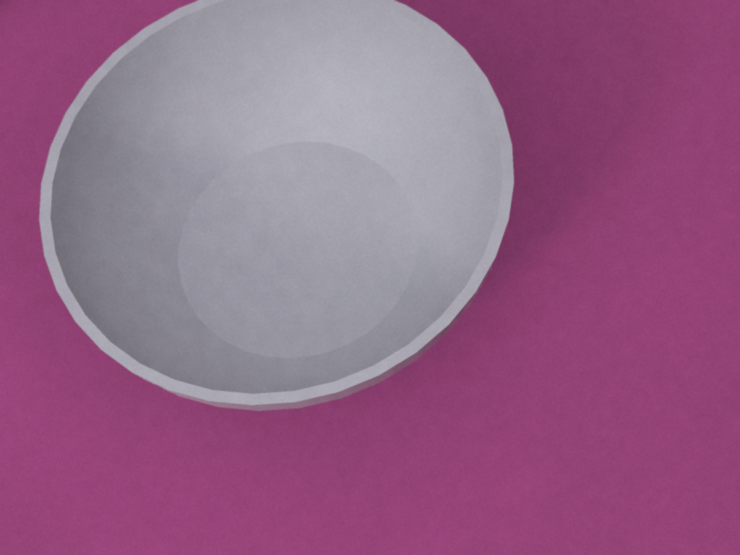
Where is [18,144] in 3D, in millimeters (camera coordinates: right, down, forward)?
(-101, -38, 614)

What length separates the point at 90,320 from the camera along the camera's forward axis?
539 millimetres

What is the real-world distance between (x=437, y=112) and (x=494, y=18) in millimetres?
50

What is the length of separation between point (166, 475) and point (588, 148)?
0.15 metres

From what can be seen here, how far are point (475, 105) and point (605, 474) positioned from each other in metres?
0.10

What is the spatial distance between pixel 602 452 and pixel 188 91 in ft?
0.50

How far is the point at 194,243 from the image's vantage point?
58.7 cm

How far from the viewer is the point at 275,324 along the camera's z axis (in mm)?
573

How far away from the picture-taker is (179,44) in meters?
0.58

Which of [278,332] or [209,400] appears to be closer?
[209,400]

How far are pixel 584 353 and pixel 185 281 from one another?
0.11 m

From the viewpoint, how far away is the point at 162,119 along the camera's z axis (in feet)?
1.93

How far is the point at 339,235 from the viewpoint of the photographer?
1.912 ft

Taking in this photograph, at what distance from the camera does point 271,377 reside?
0.56 m

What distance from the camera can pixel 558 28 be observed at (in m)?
0.61

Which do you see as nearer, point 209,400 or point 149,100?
point 209,400

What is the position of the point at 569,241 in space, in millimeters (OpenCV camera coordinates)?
(54, -10, 577)

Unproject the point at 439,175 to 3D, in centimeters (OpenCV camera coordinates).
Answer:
(1.9, -2.8, 57.7)

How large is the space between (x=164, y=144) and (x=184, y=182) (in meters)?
0.01

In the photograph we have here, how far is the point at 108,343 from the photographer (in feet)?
1.75
